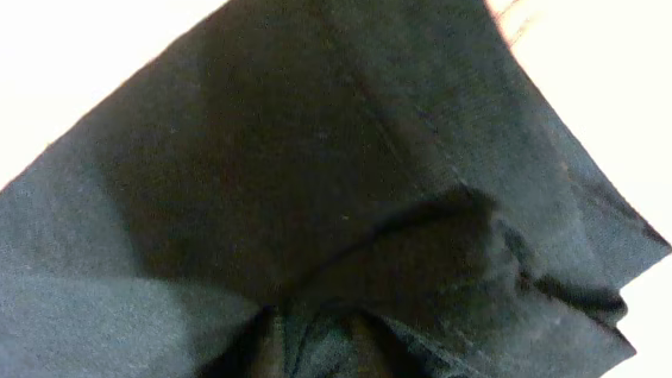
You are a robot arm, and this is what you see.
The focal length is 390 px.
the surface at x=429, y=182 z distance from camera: 9.9 cm
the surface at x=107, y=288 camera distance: 10.0 cm
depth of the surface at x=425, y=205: 10.1 cm
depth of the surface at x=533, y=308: 11.1 cm
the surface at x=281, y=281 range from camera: 10.6 cm
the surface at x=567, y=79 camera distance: 9.7 cm
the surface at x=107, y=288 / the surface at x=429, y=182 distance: 9.0 cm
